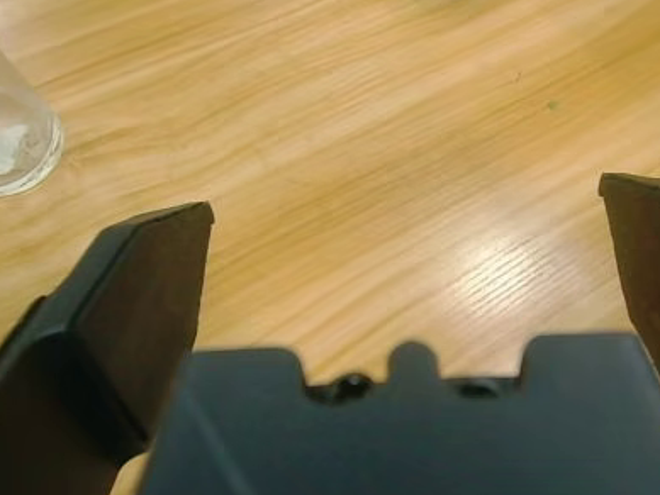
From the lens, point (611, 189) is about 107 millimetres away.
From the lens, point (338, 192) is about 319 millimetres away.
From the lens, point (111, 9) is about 338 millimetres away.
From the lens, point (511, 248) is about 317 millimetres away.
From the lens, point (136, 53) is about 333 millimetres away.
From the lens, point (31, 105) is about 276 millimetres away.
